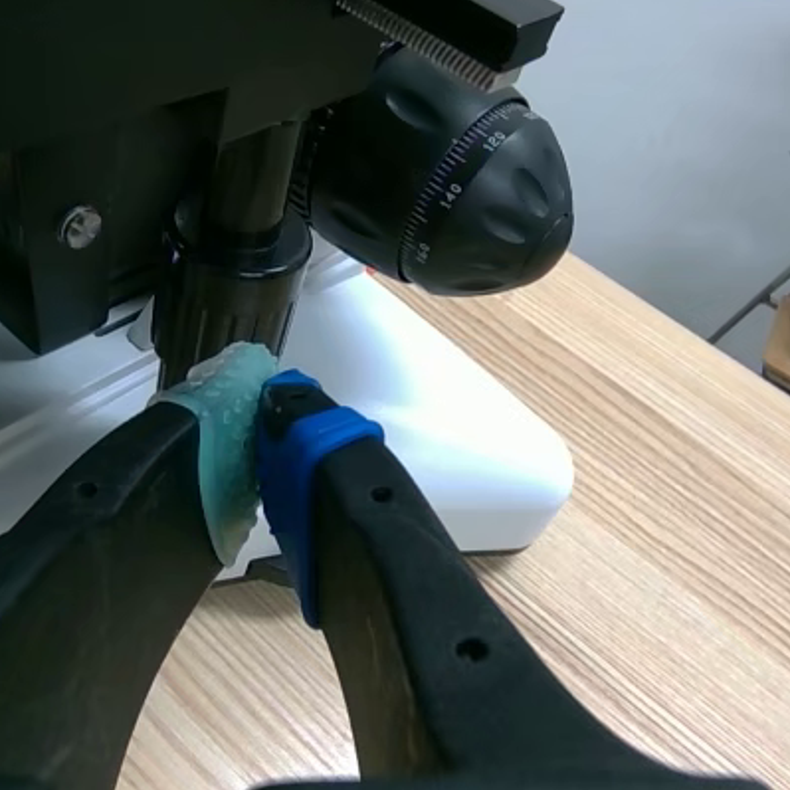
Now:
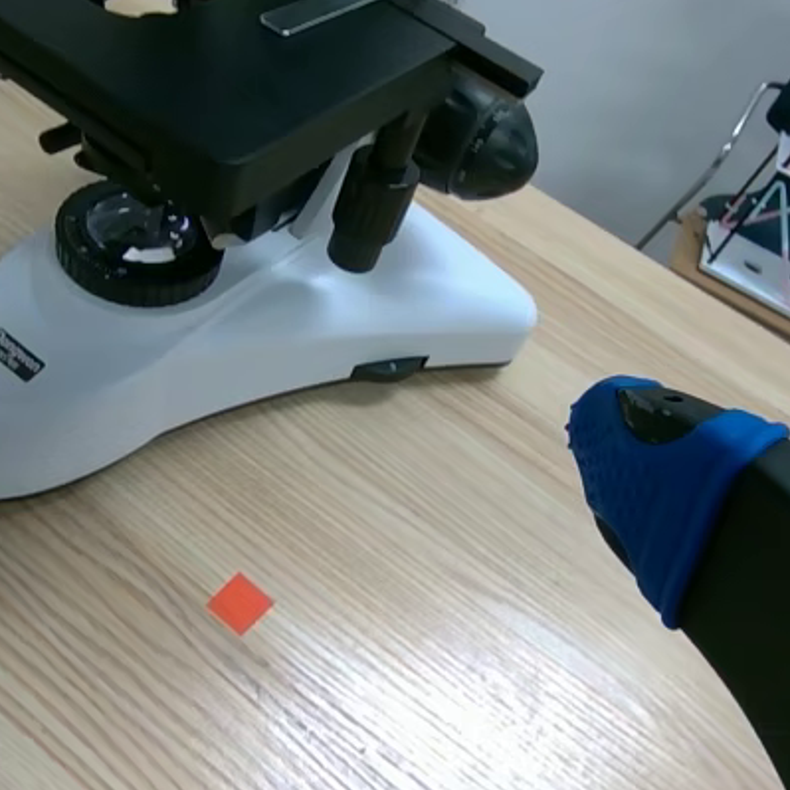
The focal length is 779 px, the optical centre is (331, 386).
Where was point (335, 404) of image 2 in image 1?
[223, 616]
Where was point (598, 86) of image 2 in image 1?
[679, 149]
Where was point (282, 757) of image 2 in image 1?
out of view
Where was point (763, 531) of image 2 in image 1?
on the gripper
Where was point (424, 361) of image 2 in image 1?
hidden
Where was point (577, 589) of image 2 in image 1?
out of view
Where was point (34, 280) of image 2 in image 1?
out of view
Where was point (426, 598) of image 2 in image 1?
out of view
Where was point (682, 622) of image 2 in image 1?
on the gripper
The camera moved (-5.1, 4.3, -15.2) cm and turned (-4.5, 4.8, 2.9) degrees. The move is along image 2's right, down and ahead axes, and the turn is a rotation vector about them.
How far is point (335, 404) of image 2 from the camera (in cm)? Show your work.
In image 1: (223, 616)
Lens distortion: small
Corrected for the turn = (223, 616) rotated by (4.5, -4.8, -2.9) degrees = (169, 560)
Shift in x = 169 - 335 = -166 px
Pixels from centre = 169 - 331 = -162 px
Depth = (focal length * move right - pixels from centre * move ahead) / shift = (779 * (-5.1) - (-162) * (-15.2)) / (-166) = (-3972.9 - 2462.4) / (-166) = -6435.3 / (-166) = 38.8 cm
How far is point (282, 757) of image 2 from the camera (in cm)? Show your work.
In image 1: out of view, so can't triangulate
Depth by eye: about 27.1 cm
